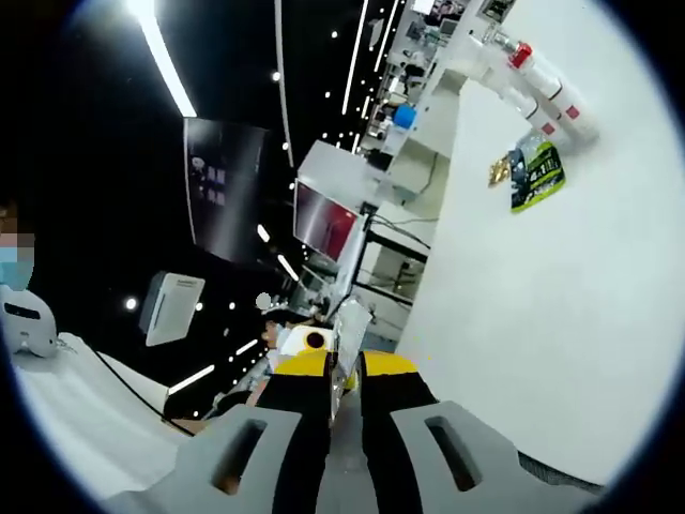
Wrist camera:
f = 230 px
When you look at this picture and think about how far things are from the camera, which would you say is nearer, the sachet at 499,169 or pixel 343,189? sachet at 499,169
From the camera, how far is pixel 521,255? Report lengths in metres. 0.227
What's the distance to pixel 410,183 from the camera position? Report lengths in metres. 3.599
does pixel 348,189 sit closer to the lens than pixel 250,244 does Nope.
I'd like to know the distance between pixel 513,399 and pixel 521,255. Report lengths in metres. 0.178
